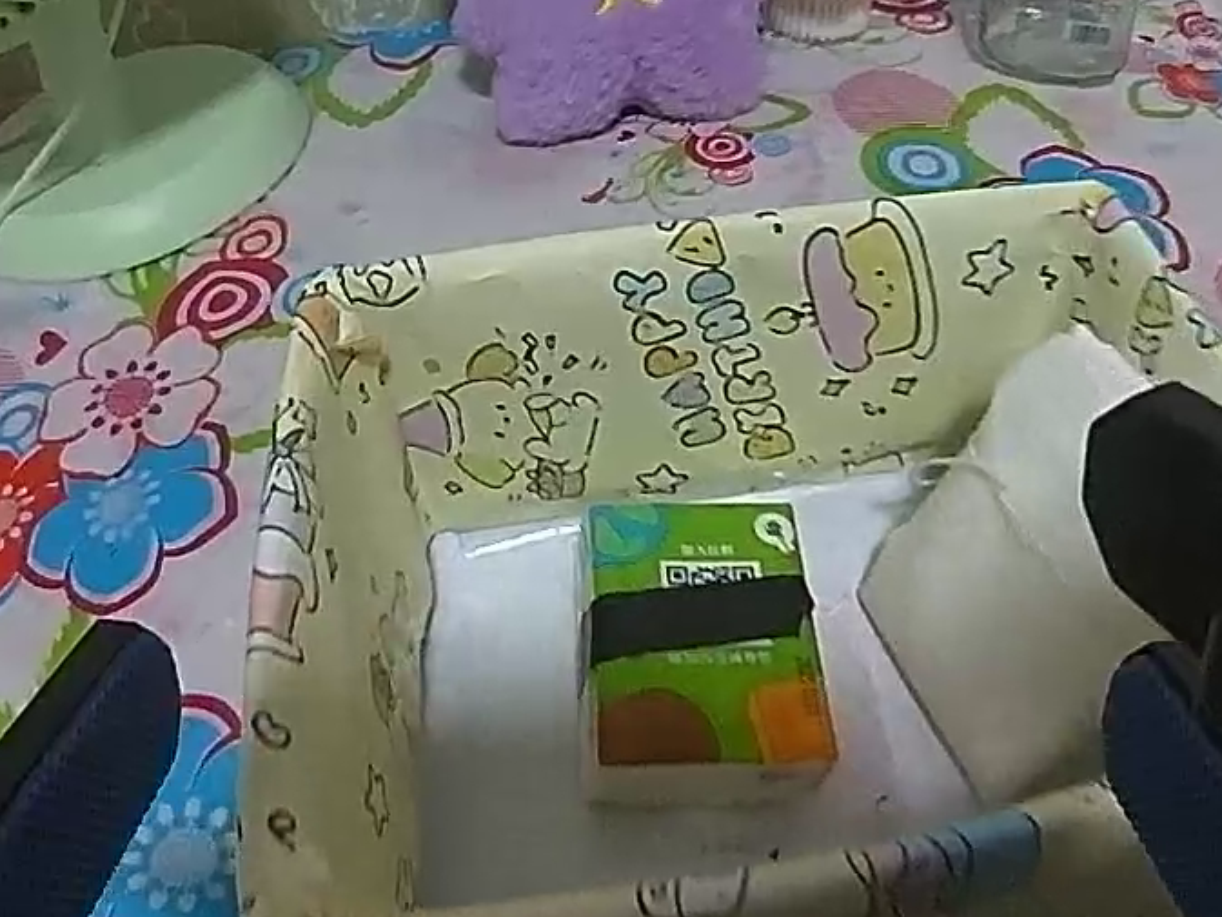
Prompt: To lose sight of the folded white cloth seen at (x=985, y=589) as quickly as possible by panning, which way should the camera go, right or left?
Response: left

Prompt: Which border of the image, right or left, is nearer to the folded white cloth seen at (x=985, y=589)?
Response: right

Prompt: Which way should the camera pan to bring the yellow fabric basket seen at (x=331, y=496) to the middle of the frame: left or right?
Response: left

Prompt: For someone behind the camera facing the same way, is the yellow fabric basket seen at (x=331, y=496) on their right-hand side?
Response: no

